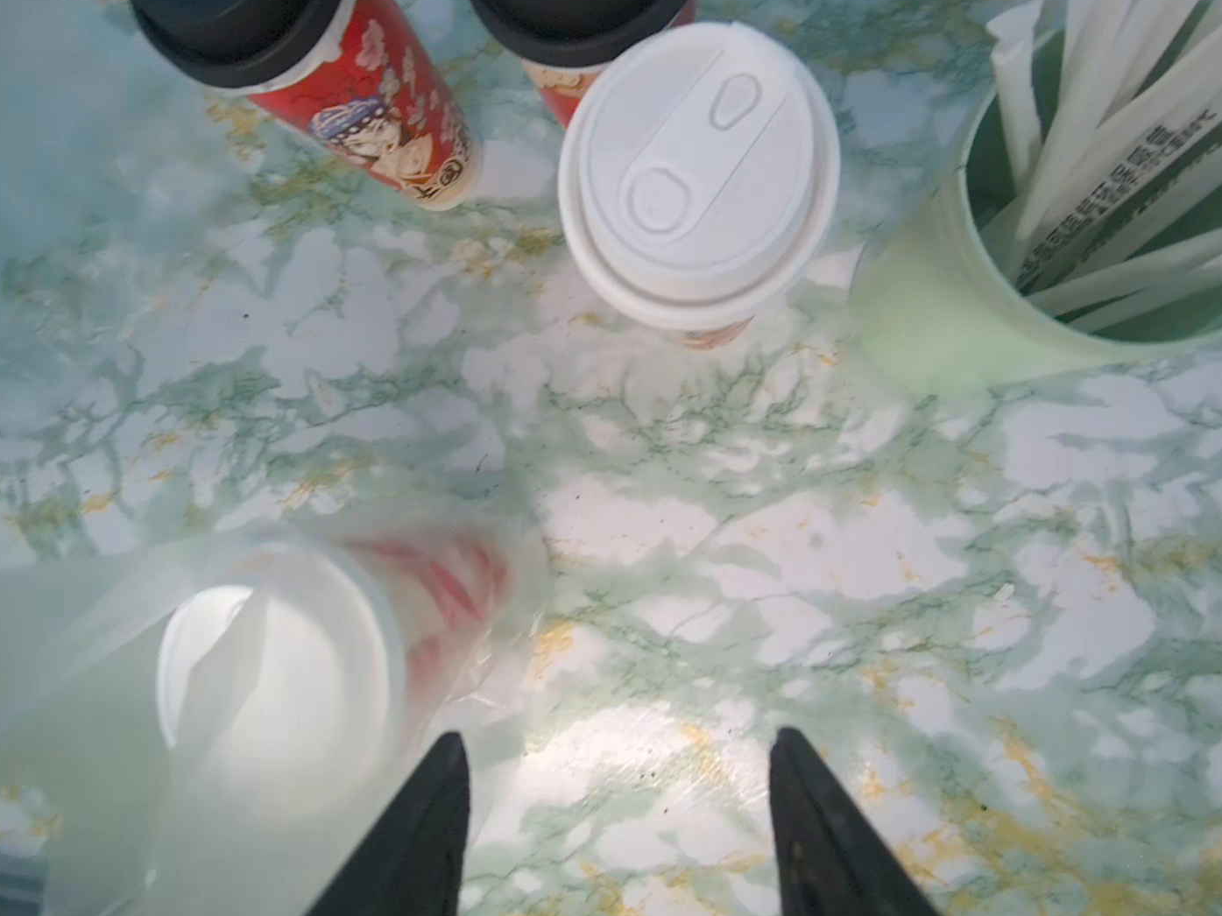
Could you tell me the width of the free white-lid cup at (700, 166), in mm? 86 millimeters
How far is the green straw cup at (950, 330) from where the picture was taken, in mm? 235 millimeters
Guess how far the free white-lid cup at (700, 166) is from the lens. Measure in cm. 17.8 centimeters
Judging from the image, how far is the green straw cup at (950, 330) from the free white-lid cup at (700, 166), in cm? 12.9 centimeters
